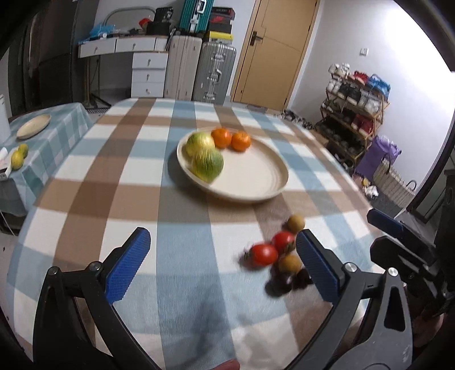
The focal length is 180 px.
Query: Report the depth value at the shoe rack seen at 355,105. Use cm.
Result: 145.3 cm
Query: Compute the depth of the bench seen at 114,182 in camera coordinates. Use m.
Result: 0.278 m
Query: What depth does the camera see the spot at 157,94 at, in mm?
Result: 1826 mm
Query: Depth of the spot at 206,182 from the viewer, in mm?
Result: 315 mm
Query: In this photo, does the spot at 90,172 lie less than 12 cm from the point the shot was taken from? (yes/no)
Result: no
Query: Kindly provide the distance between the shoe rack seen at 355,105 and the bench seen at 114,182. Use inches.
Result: 88.8 in
